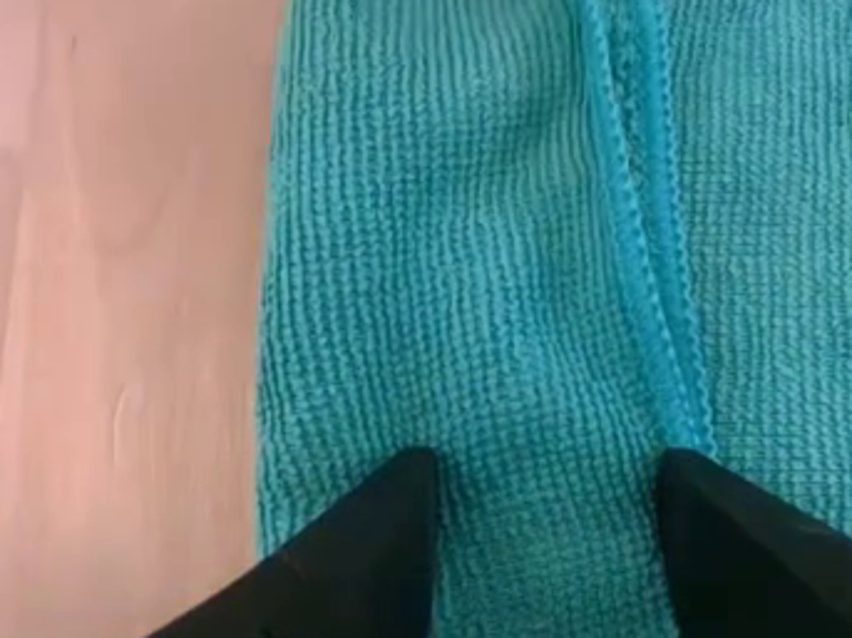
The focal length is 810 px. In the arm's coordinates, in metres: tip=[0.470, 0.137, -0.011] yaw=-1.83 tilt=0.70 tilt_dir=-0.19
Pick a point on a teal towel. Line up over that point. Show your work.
Teal towel: pixel (783, 189)
Where the gripper would land: (569, 493)
Gap right in the image ≈ 0.033 m
Gap up in the image ≈ 0.044 m
Image right, in the arm's axes = (cos(yaw), sin(yaw)) = (cos(-1.83), sin(-1.83)) = (-0.256, -0.967)
Image up, in the arm's axes = (-sin(yaw), cos(yaw)) = (0.967, -0.256)
Move = gap right × image right + gap up × image up = 0.033 × (-0.256, -0.967) + 0.044 × (0.967, -0.256) = (0.034, -0.043) m
New position = tip + move = (0.470, 0.137) + (0.034, -0.043) = (0.504, 0.094) m
Length of the move = √(0.034² + (-0.043)²) = 0.055 m
Already lined up (within 0.02 m)? 0.055 ≥ 0.02, so no
